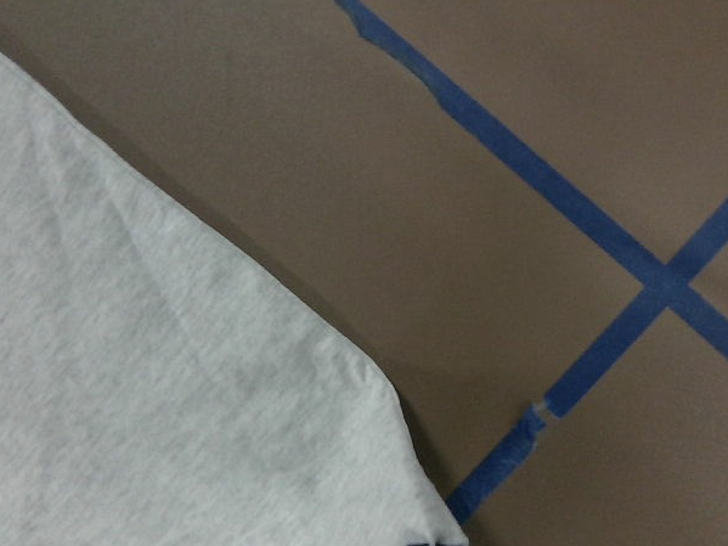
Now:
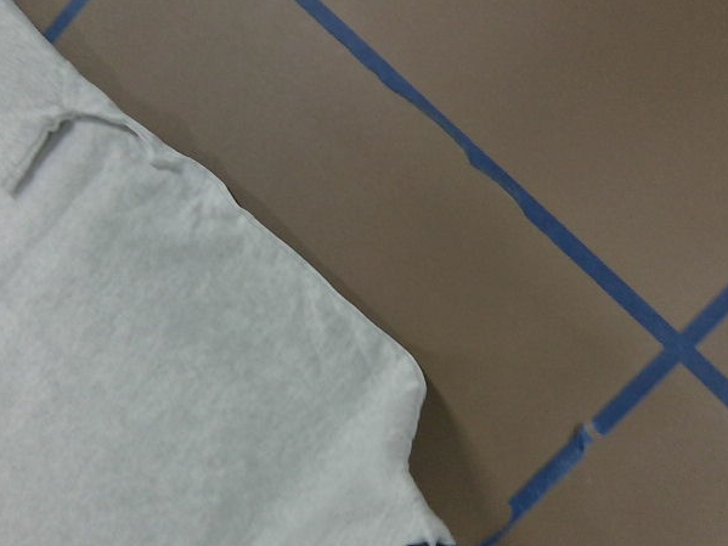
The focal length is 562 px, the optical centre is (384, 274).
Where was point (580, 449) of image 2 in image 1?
[528, 439]
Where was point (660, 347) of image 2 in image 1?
[640, 288]
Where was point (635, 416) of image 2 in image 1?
[605, 388]
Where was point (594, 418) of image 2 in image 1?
[548, 396]
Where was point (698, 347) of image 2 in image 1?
[691, 282]
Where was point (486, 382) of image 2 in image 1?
[393, 349]
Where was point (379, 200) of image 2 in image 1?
[231, 90]
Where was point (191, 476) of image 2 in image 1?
out of view
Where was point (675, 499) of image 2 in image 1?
[664, 504]
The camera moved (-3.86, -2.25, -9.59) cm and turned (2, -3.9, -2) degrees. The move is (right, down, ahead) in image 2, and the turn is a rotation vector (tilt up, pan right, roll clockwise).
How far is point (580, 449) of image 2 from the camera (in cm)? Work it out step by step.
In image 1: (528, 439)
Lens distortion: small
With the camera's turn undone = (528, 439) rotated by (-2, 3.9, 2) degrees = (565, 470)
Shift in y = 470 - 449 = 21 px
Pixels from centre = 470 - 274 = 196 px
Depth = (focal length * move down - pixels from centre * move ahead) / shift = (562 * (-2.25) - 196 * (-9.59)) / 21 = (-1264.5 - (-1879.64)) / 21 = 615.14 / 21 = 29.3 cm
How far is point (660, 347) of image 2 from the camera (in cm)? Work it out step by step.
In image 1: (640, 288)
Lens distortion: small
With the camera's turn undone = (640, 288) rotated by (-2, 3.9, 2) degrees = (687, 318)
Shift in y = 318 - 347 = -29 px
Pixels from centre = 318 - 274 = 44 px
Depth = (focal length * move down - pixels from centre * move ahead) / shift = (562 * (-2.25) - 44 * (-9.59)) / (-29) = (-1264.5 - (-421.96)) / (-29) = -842.54 / (-29) = 29.1 cm
